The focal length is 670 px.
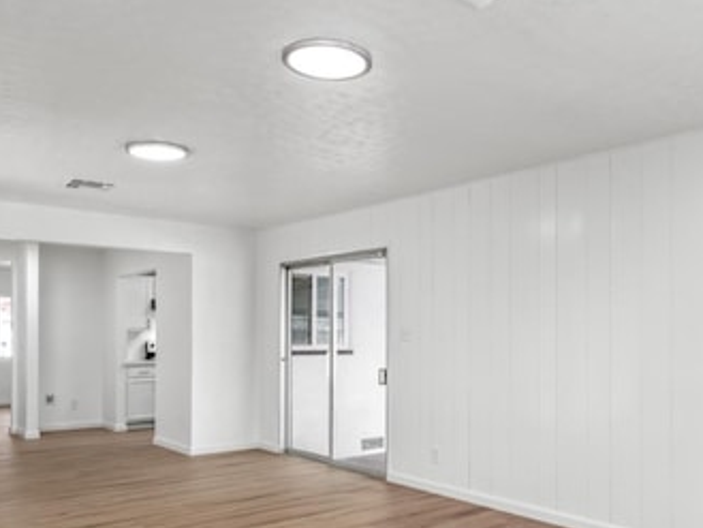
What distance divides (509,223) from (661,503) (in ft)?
7.45

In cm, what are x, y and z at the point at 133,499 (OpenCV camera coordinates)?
(-177, 194, 545)

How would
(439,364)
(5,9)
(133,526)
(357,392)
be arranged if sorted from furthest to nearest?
(357,392) → (439,364) → (133,526) → (5,9)

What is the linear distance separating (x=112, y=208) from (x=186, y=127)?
120 inches

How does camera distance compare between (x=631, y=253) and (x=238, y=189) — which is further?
(x=238, y=189)

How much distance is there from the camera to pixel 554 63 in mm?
3049

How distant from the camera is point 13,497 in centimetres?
561

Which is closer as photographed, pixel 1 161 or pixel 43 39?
pixel 43 39

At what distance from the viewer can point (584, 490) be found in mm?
4228

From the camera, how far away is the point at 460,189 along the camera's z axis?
216 inches

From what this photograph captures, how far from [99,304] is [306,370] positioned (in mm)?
4442

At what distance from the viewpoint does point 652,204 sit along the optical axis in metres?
4.07

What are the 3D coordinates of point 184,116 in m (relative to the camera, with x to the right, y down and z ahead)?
(-0.90, -0.79, 3.97)

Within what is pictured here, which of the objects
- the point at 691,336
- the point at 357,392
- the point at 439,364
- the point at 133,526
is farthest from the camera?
the point at 357,392

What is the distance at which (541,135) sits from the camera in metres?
4.09

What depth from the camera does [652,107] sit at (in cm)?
355

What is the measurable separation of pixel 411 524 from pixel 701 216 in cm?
276

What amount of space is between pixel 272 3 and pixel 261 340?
18.7 ft

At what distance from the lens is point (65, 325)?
400 inches

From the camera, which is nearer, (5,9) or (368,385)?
(5,9)

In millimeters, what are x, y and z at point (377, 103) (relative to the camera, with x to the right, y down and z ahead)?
(152, -816, 3648)

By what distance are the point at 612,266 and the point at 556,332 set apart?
619 millimetres

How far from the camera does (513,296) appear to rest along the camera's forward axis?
4921mm
